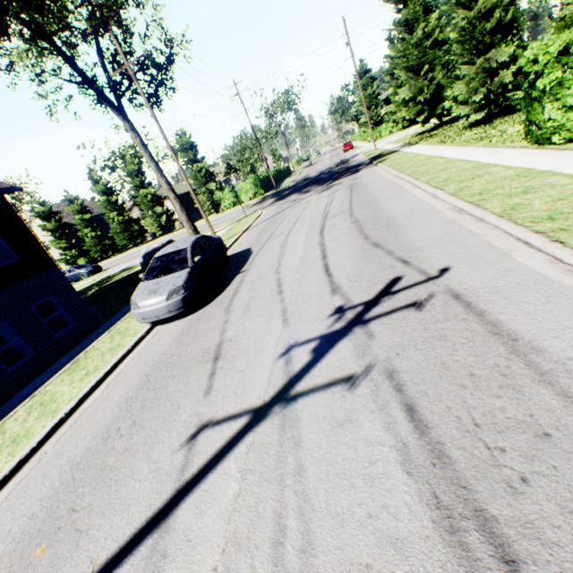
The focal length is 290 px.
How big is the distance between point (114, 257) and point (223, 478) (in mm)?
46937

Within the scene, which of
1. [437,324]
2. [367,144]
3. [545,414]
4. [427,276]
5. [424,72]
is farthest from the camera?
[367,144]

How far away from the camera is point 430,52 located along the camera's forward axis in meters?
22.5

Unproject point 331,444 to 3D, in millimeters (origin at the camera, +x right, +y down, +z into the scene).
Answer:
(464, 1622, 2941)

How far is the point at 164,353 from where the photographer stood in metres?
6.52

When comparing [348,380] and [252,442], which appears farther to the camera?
[348,380]

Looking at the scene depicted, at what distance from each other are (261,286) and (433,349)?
16.4 ft

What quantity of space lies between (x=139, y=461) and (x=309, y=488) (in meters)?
2.51

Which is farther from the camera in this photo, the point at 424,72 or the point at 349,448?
the point at 424,72

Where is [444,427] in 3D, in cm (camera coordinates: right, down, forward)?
(147, 131, 266)

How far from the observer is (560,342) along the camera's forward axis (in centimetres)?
296

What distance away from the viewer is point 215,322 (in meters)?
6.91

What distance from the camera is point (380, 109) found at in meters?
49.1

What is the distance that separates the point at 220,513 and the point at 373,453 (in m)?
1.58

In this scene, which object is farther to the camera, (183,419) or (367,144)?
(367,144)

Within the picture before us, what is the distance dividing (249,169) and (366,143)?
68.5ft

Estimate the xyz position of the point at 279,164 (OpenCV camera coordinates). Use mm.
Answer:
(-1532, -27887, 65375)

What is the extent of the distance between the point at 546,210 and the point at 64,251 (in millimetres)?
54604

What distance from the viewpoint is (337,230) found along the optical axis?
32.2 feet

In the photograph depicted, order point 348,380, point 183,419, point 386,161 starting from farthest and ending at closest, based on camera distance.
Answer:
1. point 386,161
2. point 183,419
3. point 348,380

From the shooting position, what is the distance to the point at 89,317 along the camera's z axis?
533 inches

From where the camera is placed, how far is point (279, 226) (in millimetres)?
14336

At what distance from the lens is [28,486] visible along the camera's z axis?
4.26m
